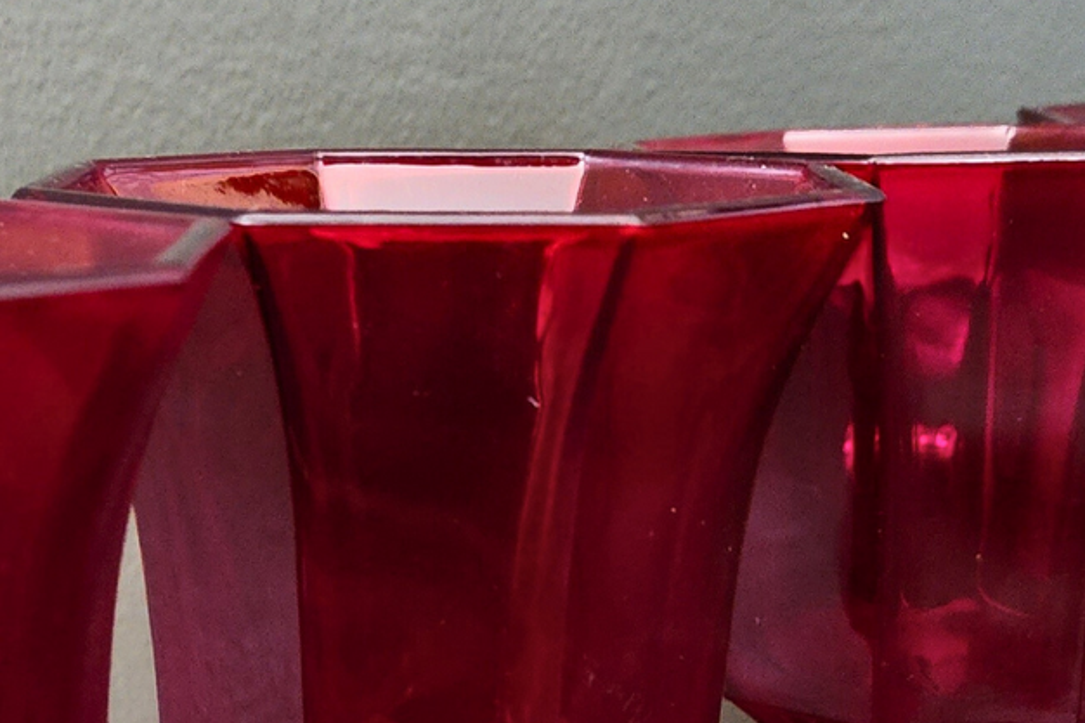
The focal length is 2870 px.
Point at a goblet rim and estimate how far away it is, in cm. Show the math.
Pixel: (772, 203)
Opposite edges: (23, 189), (865, 189)
Size in the image = 865 - 23 = 842 px
Real size ≈ 9.0 cm
Depth = focal length · real size / size in the image = 2870 · 9.0 / 842 = 30.7 cm
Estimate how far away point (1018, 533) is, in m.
0.36
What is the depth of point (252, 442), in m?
0.30
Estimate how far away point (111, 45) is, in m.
0.40
